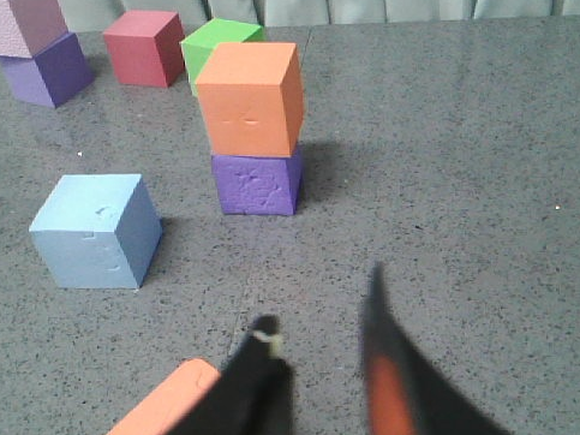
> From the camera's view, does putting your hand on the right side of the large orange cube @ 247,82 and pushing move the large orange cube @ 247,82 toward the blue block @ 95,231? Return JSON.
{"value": "yes"}
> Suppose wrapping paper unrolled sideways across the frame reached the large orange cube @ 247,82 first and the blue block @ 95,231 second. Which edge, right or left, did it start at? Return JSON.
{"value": "right"}
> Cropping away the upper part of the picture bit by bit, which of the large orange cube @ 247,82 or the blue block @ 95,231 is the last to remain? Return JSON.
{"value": "the blue block"}
